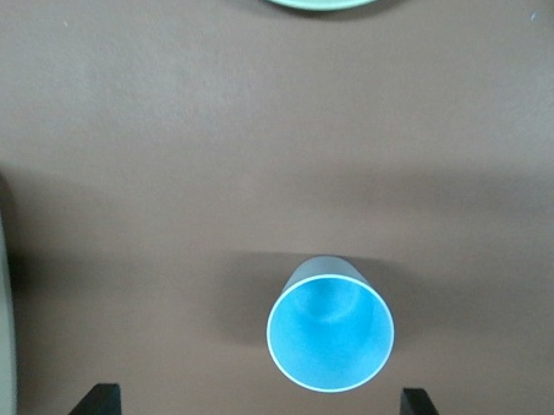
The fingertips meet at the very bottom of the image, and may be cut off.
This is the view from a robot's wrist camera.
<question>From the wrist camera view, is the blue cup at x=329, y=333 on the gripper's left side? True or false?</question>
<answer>False.</answer>
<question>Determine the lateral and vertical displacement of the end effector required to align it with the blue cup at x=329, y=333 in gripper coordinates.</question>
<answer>It's 1.5 in to the right and 1.2 in down in the gripper's frame.</answer>
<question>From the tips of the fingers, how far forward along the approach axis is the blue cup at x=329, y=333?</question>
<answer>7.6 in along the approach axis.</answer>
